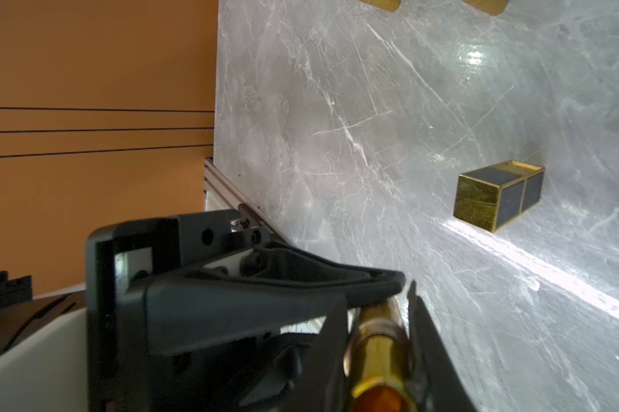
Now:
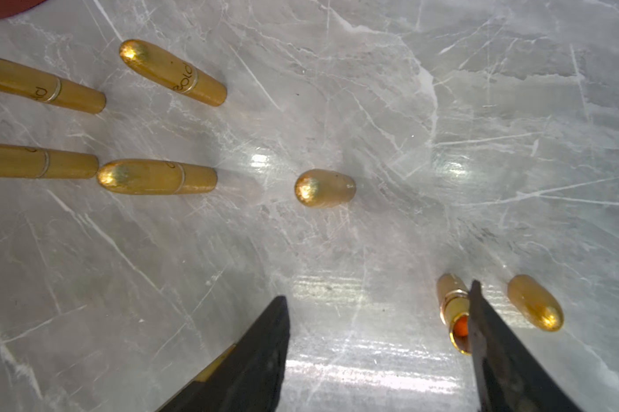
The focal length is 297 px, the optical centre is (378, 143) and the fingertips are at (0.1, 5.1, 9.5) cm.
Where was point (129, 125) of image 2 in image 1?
out of view
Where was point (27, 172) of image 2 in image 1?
out of view
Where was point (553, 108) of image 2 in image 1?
out of view
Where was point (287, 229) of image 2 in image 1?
[592, 51]
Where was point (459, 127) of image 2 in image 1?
out of view
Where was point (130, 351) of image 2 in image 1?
[422, 147]
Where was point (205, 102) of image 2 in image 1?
out of view
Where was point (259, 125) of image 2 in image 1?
out of view
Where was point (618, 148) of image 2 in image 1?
out of view
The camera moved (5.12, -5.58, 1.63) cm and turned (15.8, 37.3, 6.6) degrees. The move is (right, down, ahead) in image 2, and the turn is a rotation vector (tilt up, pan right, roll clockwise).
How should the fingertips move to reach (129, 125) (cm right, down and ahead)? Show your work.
Same point in image 1: out of view, so can't triangulate
Estimated depth ≈ 23.2 cm
Right of the camera = (x - centre x) * depth / focal length = (129 - 378) * 23.2 / 297 = -19.5 cm
Down from the camera = (y - centre y) * depth / focal length = (125 - 143) * 23.2 / 297 = -1.4 cm
From the fingertips = (right, down, depth) - fingertips = (-19.5, -1.4, 23.2) - (0.1, 5.1, 9.5) = (-19.6, -6.5, 13.7) cm
Between the fingers? no
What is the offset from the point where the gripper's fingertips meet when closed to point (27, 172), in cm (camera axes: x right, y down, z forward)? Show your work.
Same point in image 1: out of view, so can't triangulate
Estimated depth ≈ 18.9 cm
Right of the camera = (x - centre x) * depth / focal length = (27 - 378) * 18.9 / 297 = -22.3 cm
Down from the camera = (y - centre y) * depth / focal length = (172 - 143) * 18.9 / 297 = 1.8 cm
From the fingertips = (right, down, depth) - fingertips = (-22.3, 1.8, 18.9) - (0.1, 5.1, 9.5) = (-22.4, -3.3, 9.4) cm
Between the fingers? no
